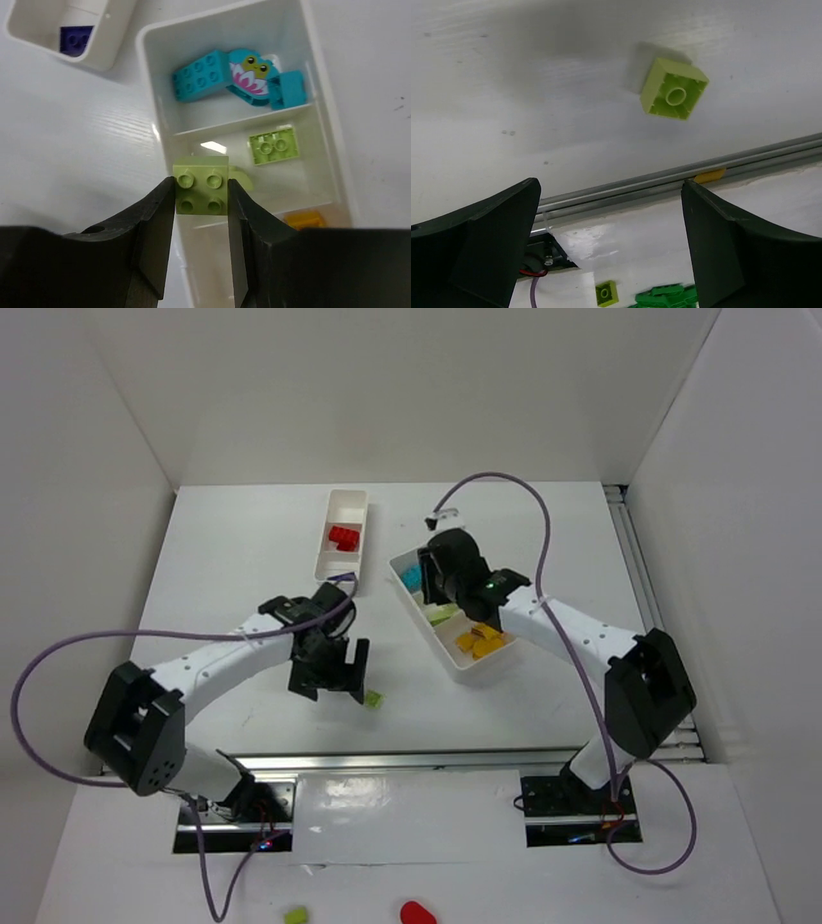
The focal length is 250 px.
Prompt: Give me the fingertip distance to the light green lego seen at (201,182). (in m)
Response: 0.007 m.

